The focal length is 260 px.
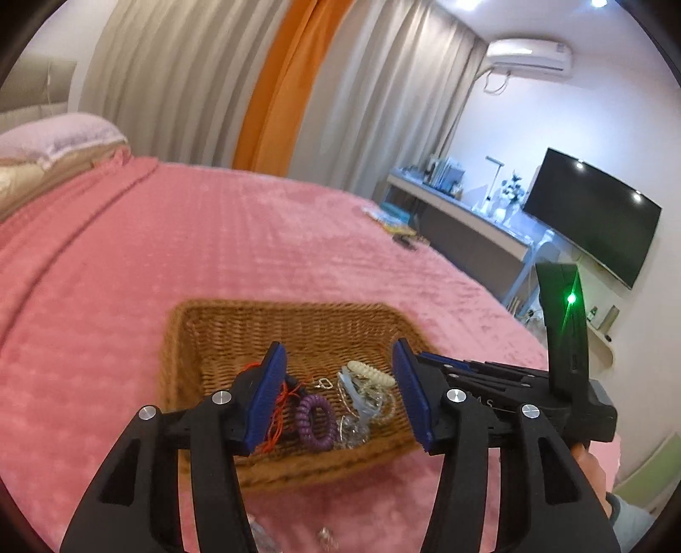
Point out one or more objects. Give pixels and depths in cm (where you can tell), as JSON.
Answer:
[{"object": "cream spiral band", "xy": [370, 373]}, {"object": "brown wicker basket", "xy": [221, 328], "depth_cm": 25.5}, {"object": "pink bedspread", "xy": [213, 238], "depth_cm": 48.6}, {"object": "purple spiral band", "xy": [316, 423]}, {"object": "desk", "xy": [468, 213], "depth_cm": 138.8}]

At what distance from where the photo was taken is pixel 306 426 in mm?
178

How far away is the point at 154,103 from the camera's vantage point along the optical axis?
110.3 cm

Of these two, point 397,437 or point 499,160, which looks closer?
point 397,437

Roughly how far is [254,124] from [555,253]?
2124 mm

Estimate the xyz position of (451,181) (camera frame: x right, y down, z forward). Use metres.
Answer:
(0.970, -0.872, 2.021)

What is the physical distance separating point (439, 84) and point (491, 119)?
0.58 m

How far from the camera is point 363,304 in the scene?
0.34 metres

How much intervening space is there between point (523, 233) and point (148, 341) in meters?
2.05

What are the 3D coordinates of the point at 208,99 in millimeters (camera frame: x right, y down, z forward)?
(-875, -1211, 1259)

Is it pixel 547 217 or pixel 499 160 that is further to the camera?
pixel 499 160

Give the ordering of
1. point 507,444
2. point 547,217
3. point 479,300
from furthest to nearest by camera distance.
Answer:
1. point 547,217
2. point 479,300
3. point 507,444

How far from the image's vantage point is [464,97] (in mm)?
1853

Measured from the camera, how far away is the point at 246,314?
265 millimetres

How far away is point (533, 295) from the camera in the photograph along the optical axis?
1.43 metres

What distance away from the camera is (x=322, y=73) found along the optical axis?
58.62 inches

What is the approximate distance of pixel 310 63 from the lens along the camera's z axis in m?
1.40

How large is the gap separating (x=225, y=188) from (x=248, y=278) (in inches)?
23.19
